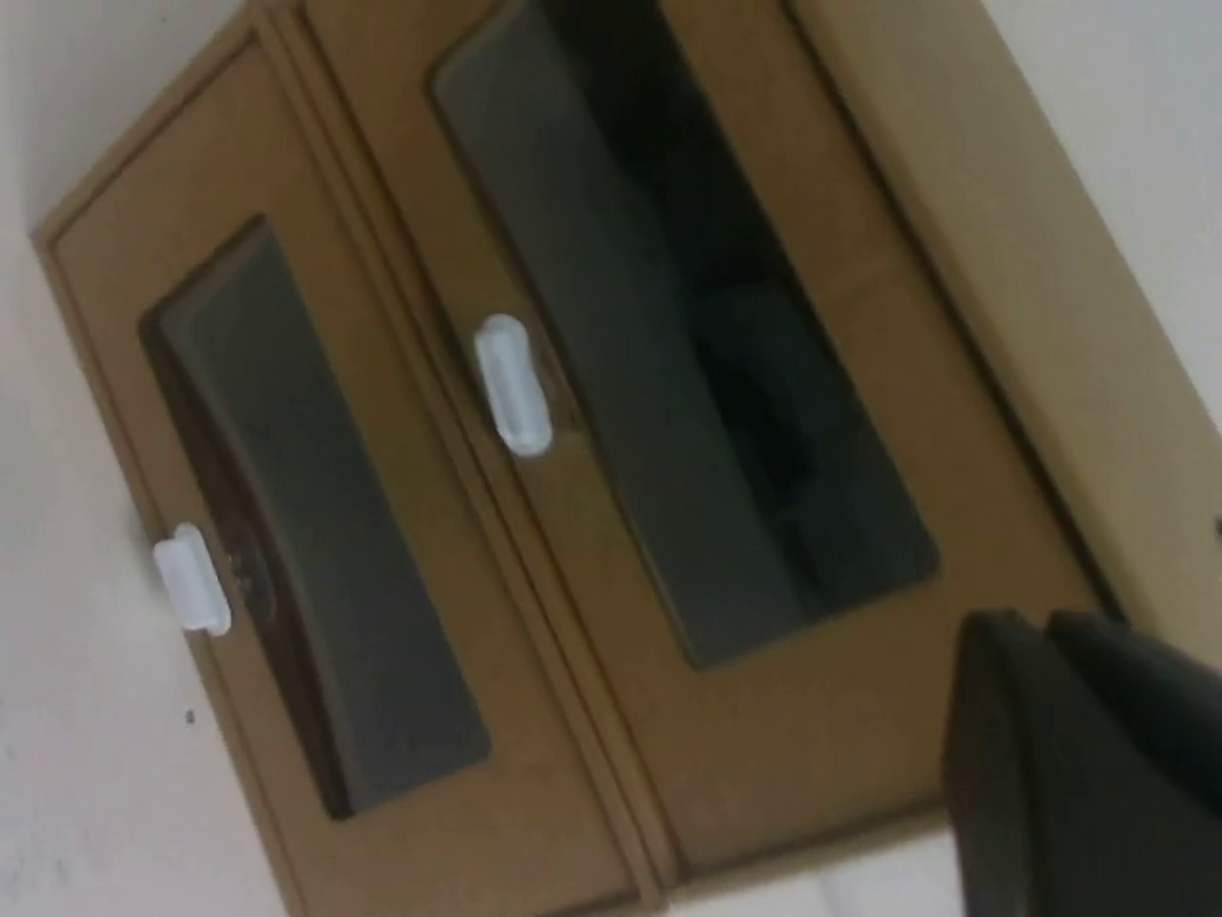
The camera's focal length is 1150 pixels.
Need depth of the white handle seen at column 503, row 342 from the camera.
From the viewpoint of this photo, the white handle seen at column 503, row 342 is 32.2 centimetres away.
